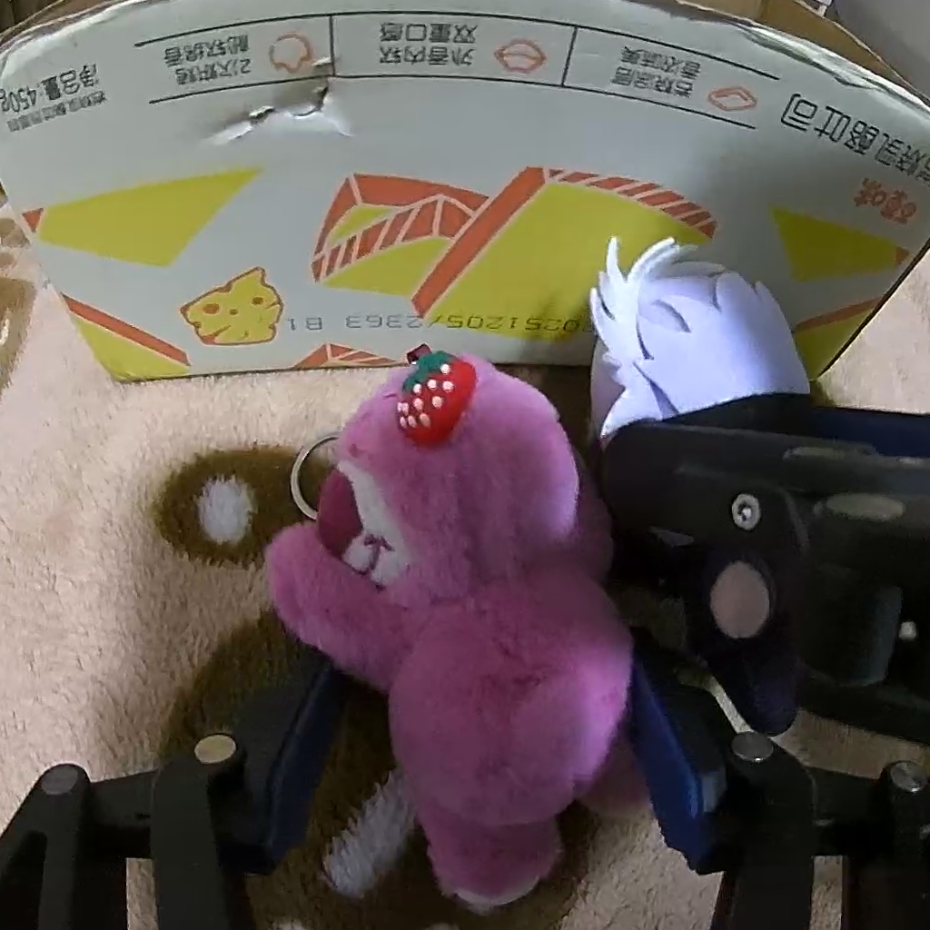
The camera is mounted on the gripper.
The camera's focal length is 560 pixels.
distance camera the pink plush bear
[centimetres]
=> 9.2 cm, roughly.
Measure the width of the pink plush bear from the image. [centimetres]
=> My estimate is 5.3 cm.
Which has the larger depth value, the beige blanket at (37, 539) or the cardboard box?
=> It would be the beige blanket.
